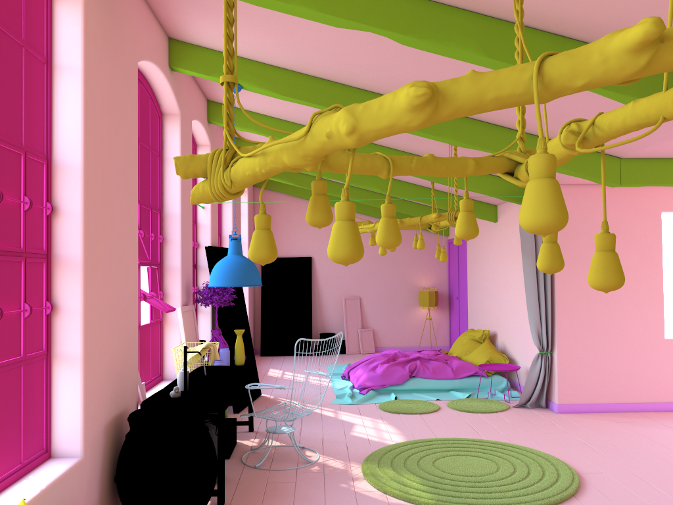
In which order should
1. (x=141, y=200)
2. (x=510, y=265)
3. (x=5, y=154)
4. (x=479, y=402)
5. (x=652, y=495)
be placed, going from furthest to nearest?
(x=510, y=265) > (x=479, y=402) > (x=141, y=200) > (x=652, y=495) > (x=5, y=154)

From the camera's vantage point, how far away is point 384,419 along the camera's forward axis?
7197 millimetres

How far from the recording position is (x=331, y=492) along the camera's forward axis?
481 cm

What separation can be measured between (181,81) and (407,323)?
862 centimetres

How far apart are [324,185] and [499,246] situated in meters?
8.08

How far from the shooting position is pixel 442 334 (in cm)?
1347

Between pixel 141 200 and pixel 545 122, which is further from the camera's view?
pixel 141 200

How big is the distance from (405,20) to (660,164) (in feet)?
11.7

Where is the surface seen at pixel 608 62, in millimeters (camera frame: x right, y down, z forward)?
(559, -404, 1199)

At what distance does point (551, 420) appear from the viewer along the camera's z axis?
708 cm

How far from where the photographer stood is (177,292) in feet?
20.2

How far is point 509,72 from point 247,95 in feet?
20.0

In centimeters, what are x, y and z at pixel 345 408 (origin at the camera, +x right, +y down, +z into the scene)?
(12, 201, 782)

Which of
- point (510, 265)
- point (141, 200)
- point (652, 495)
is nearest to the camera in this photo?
point (652, 495)

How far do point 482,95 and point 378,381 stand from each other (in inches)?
306

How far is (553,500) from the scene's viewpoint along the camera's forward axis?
4514mm

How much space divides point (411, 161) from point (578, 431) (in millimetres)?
5449

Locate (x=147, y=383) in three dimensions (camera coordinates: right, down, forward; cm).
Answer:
(-182, 119, 561)

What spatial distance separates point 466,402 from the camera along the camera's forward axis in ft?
26.3

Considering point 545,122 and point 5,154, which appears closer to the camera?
point 545,122

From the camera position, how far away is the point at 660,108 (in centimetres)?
142

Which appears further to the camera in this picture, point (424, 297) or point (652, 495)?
point (424, 297)

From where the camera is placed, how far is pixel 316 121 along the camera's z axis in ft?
5.23
